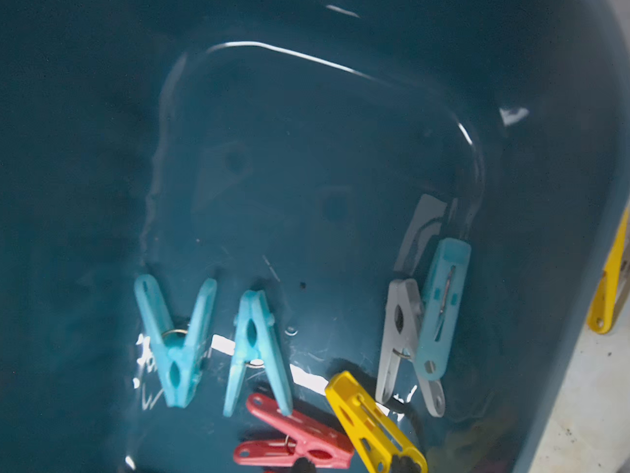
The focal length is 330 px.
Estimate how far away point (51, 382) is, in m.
0.111
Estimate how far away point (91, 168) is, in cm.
10.5
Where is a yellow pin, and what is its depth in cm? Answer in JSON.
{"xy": [369, 421], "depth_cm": 15.1}
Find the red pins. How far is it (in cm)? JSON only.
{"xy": [298, 441], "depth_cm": 15.5}
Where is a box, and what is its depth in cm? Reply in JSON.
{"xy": [46, 167], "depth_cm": 9.0}
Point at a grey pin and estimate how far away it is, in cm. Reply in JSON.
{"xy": [400, 330], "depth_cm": 14.7}
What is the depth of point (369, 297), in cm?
15.2
